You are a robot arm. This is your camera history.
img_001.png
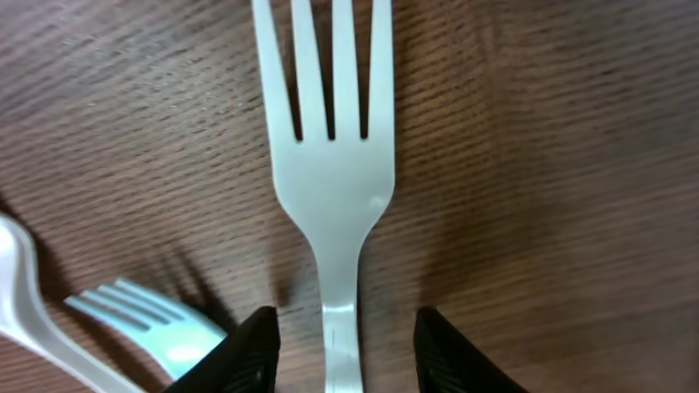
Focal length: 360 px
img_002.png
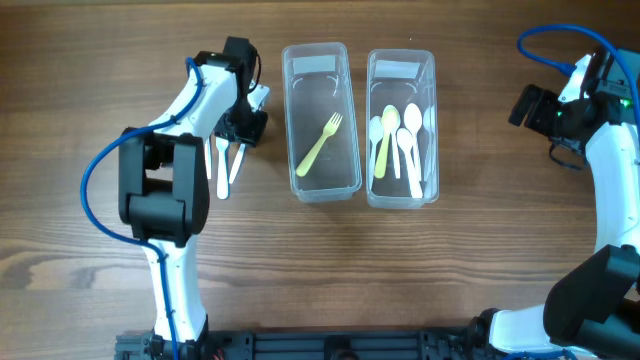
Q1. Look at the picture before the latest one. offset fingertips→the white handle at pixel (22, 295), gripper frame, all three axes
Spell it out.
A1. left by eighty-eight millimetres / up by six millimetres / forward by three millimetres

